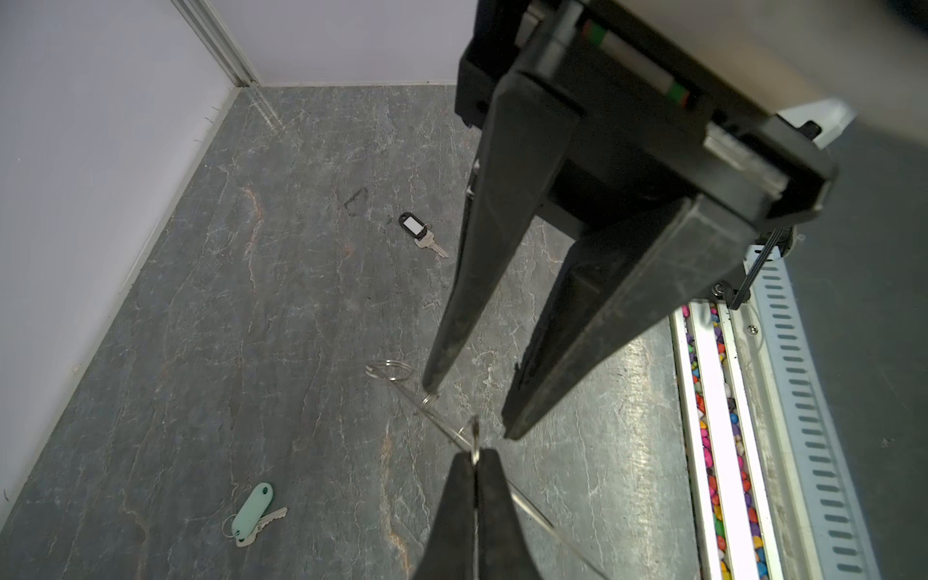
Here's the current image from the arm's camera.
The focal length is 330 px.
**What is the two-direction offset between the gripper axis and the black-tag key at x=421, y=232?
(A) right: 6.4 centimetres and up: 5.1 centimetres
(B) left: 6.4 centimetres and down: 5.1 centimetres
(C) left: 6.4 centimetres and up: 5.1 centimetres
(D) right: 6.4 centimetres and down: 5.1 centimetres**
B

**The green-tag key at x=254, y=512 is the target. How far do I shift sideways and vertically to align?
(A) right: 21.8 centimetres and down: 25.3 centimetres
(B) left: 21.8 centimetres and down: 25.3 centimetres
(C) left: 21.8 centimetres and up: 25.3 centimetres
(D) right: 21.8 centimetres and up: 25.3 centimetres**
B

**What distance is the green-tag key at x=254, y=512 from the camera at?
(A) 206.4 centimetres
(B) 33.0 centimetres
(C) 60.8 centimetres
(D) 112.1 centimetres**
B

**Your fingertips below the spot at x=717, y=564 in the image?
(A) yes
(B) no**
B

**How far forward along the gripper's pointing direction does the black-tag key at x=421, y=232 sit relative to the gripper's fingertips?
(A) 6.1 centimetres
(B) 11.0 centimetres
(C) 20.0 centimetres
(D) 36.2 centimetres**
D

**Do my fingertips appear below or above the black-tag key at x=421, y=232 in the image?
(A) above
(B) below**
B

